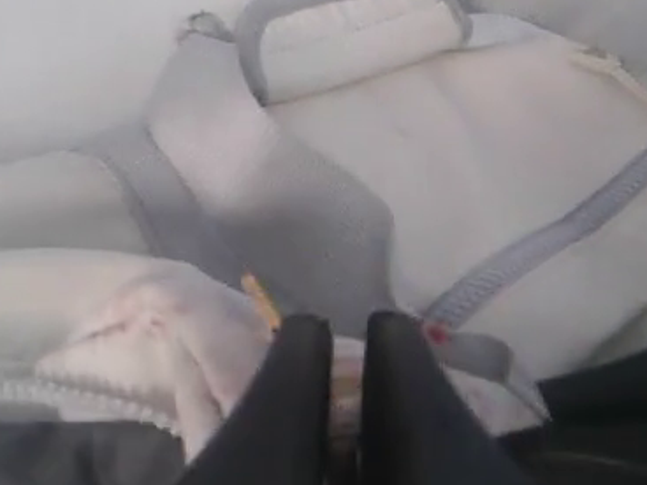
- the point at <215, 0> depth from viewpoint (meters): 0.300
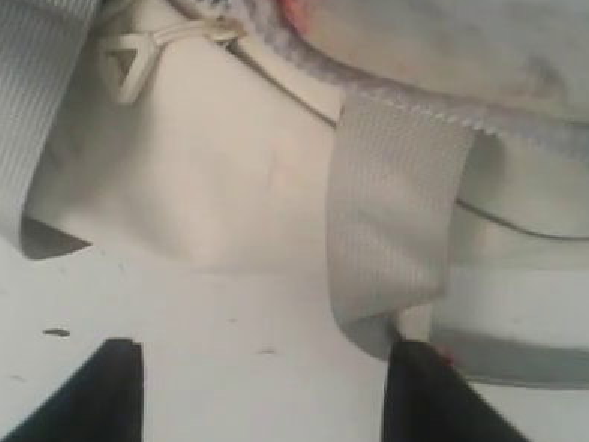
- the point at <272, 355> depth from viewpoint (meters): 0.289
